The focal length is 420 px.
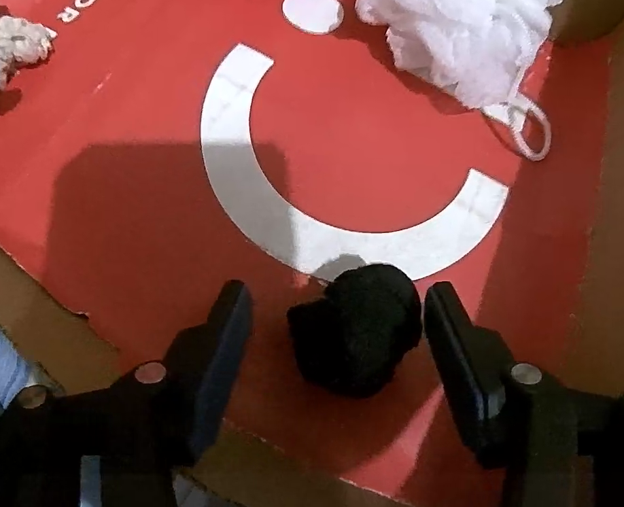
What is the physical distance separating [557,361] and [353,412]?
69 millimetres

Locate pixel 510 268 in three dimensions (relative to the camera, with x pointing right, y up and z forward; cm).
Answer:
(7.8, -0.8, 15.4)

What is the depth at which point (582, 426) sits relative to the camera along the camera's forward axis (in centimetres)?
6.8

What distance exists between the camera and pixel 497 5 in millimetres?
136

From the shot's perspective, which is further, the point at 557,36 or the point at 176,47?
the point at 557,36

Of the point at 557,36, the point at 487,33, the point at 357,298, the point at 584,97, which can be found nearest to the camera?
the point at 357,298

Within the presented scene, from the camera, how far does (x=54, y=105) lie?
15.7cm

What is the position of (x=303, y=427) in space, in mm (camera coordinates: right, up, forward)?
(-3, -59, 133)

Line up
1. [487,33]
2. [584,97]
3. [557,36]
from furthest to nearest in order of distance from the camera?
[557,36], [584,97], [487,33]

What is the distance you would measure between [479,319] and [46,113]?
0.203 metres

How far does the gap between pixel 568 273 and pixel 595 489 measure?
0.090 meters

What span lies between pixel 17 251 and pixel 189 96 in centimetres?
9.7

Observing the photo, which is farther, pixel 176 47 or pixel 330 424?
pixel 176 47

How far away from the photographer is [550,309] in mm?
132

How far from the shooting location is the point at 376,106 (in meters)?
0.174

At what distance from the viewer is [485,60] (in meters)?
0.149

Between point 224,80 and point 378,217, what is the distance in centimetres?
8.8

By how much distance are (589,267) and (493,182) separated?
61mm

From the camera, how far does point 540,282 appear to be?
0.142 metres

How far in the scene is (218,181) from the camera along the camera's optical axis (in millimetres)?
156

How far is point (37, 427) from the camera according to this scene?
0.065 m

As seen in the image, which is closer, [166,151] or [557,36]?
[166,151]

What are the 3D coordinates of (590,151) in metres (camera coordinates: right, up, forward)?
(0.123, 0.041, 0.151)
